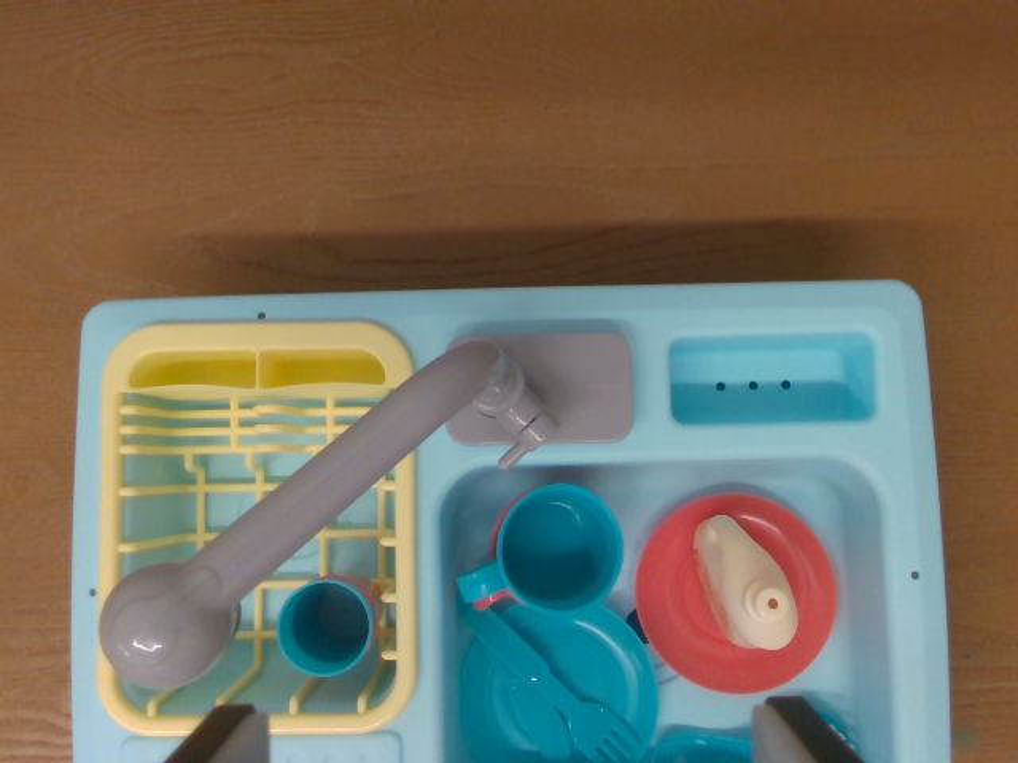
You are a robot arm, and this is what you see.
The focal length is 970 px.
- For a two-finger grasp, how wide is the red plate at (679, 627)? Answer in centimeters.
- 9.8 centimeters
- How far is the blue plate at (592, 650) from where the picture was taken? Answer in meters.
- 0.488 meters
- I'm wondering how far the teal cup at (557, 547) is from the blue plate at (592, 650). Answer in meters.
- 0.056 meters
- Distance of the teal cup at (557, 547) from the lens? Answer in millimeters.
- 479 millimeters
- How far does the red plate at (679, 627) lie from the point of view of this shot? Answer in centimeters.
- 48.6 centimeters
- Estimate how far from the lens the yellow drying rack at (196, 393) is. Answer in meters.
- 0.460 meters
